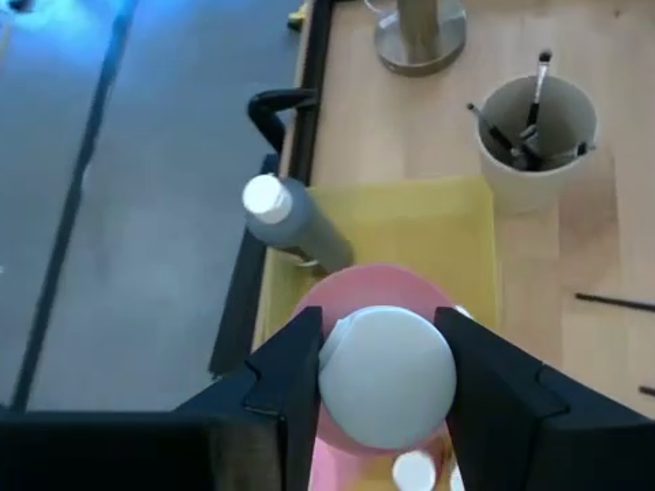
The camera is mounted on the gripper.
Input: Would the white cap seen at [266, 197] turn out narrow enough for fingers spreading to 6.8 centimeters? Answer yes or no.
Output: Yes.
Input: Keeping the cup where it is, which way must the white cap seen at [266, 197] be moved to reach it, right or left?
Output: Right.
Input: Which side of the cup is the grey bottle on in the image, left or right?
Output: Left.
